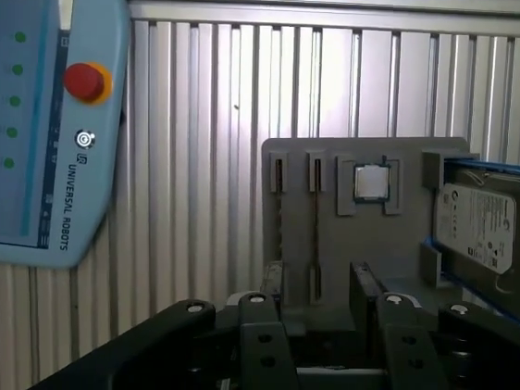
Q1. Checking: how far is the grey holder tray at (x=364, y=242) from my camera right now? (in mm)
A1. about 366 millimetres

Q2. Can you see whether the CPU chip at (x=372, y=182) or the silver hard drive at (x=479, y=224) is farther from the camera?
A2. the CPU chip

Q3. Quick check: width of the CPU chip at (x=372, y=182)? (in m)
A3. about 0.034 metres

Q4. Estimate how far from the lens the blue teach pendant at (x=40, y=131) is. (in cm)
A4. about 32.1 centimetres

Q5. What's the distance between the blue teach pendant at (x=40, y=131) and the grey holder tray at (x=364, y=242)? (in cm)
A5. about 31.8 centimetres

